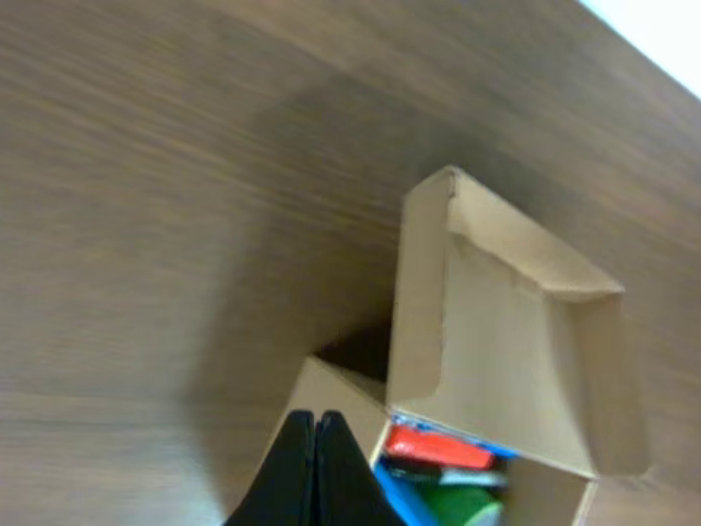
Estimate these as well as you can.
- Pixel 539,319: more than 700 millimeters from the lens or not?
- No.
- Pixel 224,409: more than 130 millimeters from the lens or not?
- Yes.
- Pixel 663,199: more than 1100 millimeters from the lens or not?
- No.
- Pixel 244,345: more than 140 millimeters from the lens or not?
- Yes.
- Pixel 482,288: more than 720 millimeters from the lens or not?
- No.
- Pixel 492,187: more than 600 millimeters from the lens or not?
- No.
